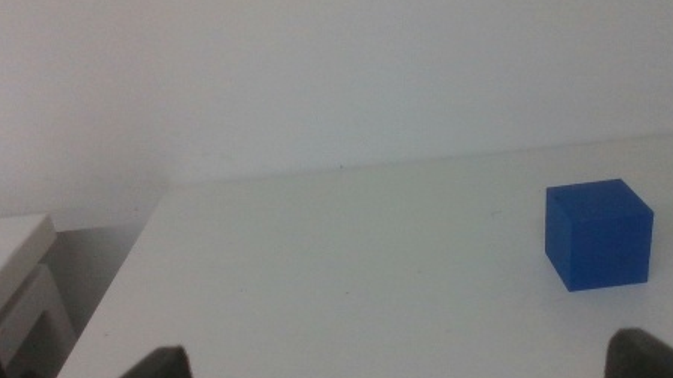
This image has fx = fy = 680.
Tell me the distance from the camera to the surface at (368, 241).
~52.5cm.
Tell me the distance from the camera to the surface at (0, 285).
~55.5cm.
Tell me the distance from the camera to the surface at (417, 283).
~46.3cm.
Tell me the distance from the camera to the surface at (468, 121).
~63.0cm.
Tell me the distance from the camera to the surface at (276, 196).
~62.9cm.
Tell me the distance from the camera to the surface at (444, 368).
~38.0cm.
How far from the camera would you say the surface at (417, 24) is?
~59.4cm.
